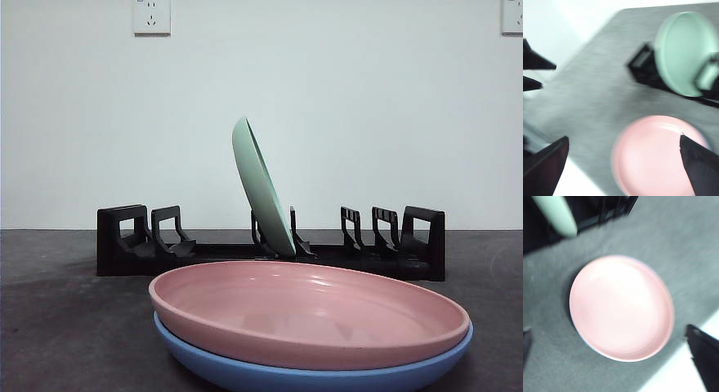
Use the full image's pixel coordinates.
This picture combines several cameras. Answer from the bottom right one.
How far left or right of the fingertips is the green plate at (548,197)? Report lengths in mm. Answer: left 82
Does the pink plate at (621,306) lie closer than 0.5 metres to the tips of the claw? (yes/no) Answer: yes
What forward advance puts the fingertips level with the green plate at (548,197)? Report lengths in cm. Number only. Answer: 20.2
